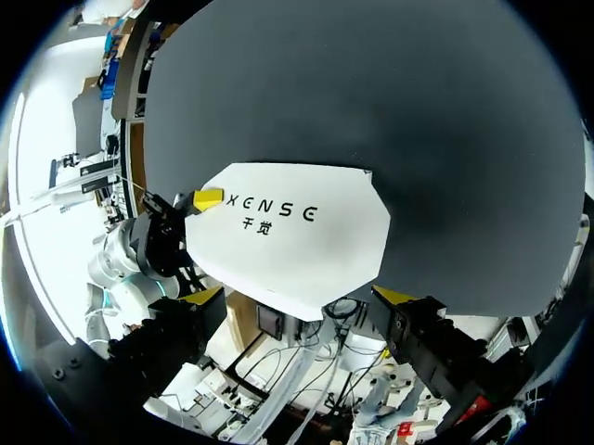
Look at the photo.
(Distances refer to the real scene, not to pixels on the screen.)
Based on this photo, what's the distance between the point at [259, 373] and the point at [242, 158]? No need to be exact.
My estimate is 303 cm.
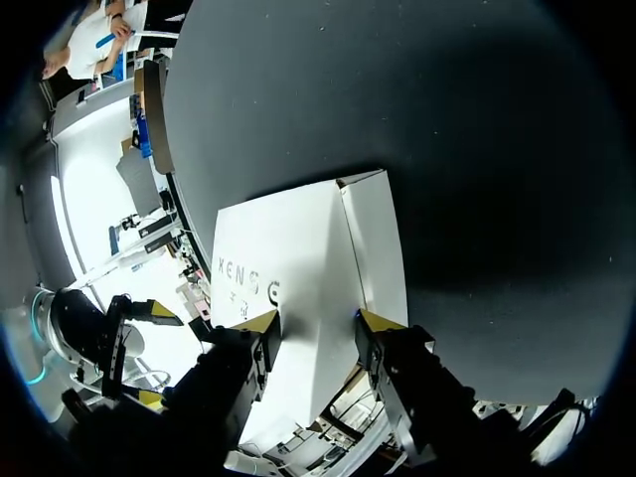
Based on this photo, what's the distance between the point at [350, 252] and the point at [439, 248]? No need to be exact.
My estimate is 5 cm.
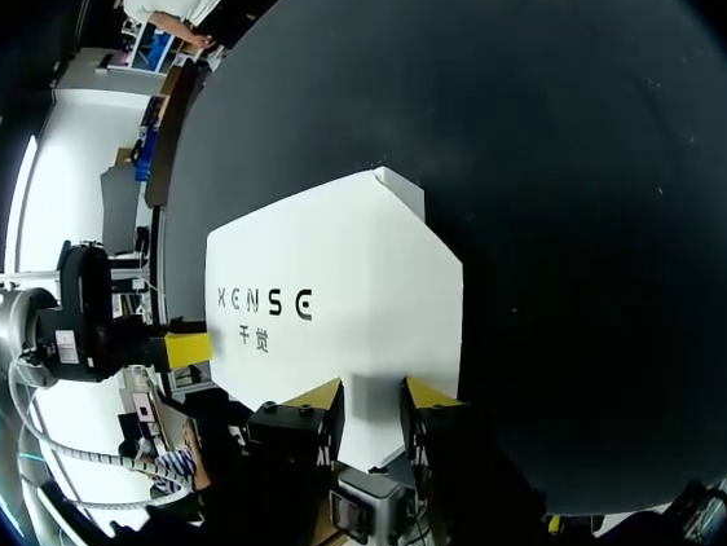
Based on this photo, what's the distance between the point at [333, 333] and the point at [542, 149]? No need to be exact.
My estimate is 13 cm.
